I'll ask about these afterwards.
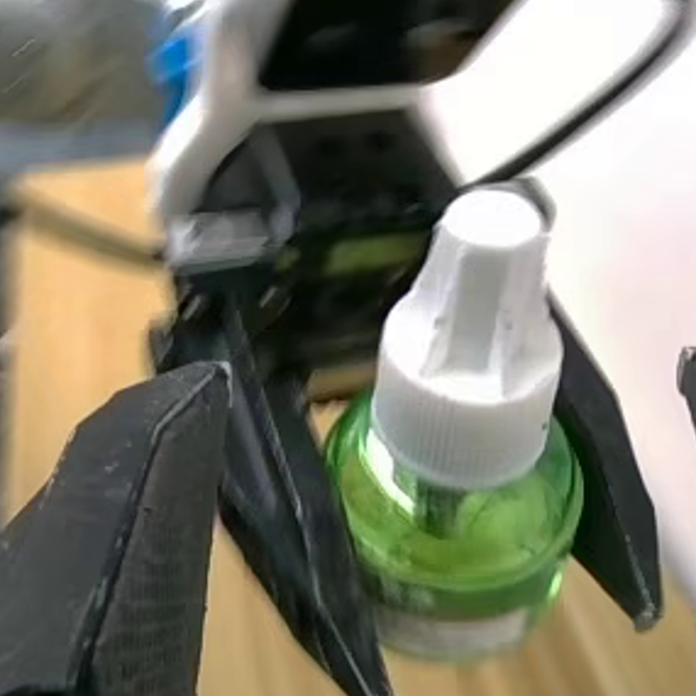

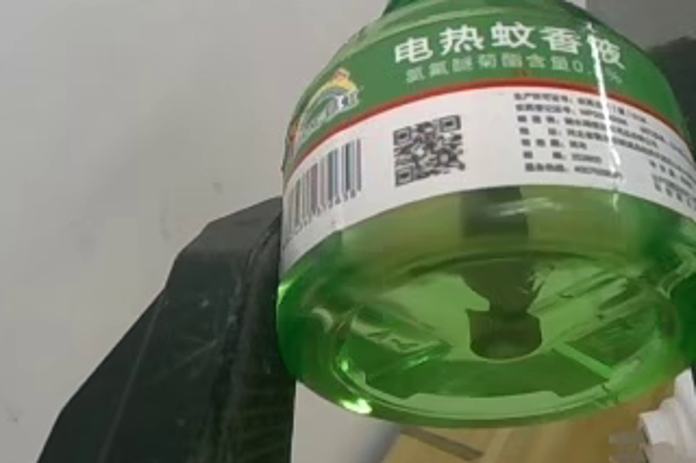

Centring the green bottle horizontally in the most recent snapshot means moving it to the left.
